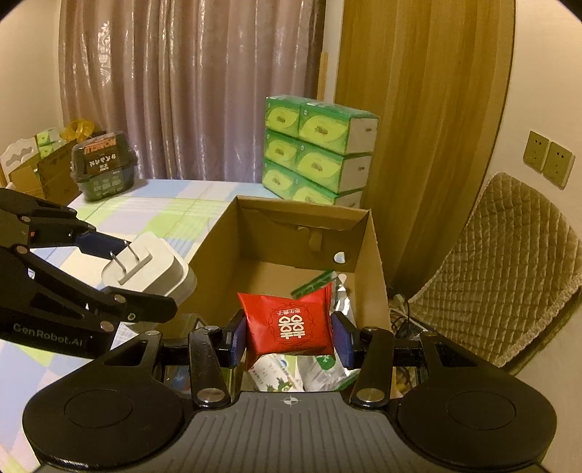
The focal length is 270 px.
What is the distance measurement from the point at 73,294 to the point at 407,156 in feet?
2.474

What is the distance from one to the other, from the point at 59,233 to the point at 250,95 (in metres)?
1.438

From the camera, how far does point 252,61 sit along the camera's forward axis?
1.177 metres

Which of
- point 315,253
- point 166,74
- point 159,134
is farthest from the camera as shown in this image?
point 159,134

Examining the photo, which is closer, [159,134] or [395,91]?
[395,91]

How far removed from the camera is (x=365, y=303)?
347mm

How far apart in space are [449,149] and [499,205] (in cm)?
21.1

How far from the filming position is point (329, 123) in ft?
1.539

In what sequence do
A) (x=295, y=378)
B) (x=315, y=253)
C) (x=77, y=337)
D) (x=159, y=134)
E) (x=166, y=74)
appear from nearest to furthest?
(x=77, y=337), (x=295, y=378), (x=315, y=253), (x=166, y=74), (x=159, y=134)

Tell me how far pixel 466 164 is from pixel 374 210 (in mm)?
324

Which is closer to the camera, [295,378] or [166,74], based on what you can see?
[295,378]

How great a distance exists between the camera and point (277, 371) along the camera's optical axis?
27.2 centimetres

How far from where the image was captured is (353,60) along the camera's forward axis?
1.709ft

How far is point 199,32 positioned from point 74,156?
1.048m

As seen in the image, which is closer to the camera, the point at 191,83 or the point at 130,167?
the point at 130,167

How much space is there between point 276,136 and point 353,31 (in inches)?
13.05

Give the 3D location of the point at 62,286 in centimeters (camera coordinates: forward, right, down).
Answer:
(9.3, -10.6, 1.6)

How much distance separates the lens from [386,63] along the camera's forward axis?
0.512m

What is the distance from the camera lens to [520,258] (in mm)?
444

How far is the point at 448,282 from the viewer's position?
0.724 metres

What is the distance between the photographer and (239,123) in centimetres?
141.3

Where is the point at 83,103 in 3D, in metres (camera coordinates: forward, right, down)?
(1.272, -1.431, -1.030)

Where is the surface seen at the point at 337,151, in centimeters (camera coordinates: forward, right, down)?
(48.3, 8.8, -19.0)
